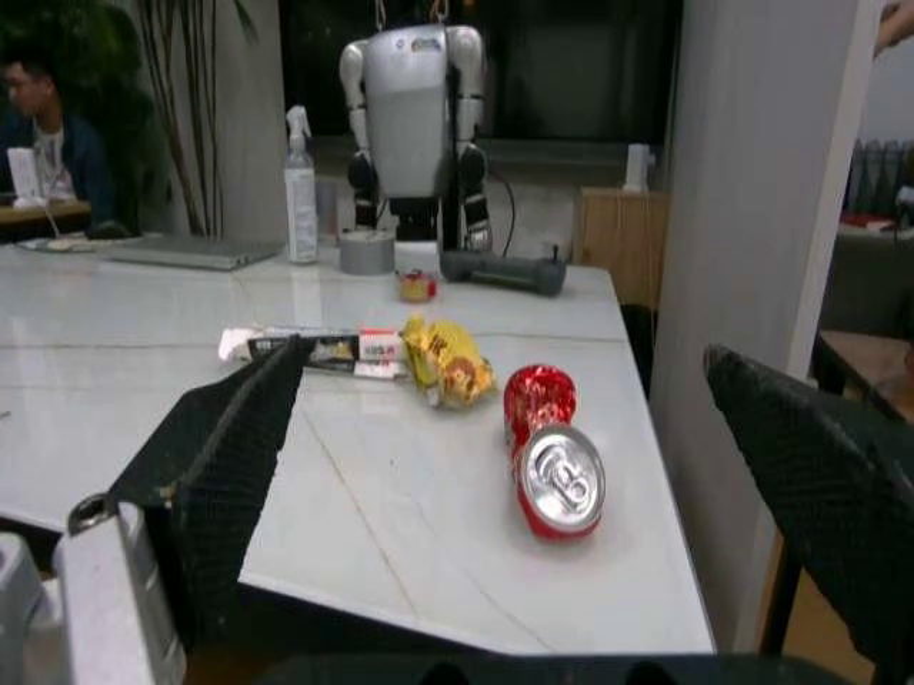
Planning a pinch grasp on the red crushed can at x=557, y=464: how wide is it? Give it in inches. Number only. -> 2.1
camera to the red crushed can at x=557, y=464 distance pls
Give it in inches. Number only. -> 11.3
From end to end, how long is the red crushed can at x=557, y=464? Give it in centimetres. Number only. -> 11.2
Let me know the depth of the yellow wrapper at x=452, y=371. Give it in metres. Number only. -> 0.442
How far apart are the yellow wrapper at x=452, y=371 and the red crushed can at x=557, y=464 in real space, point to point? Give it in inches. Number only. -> 6.8
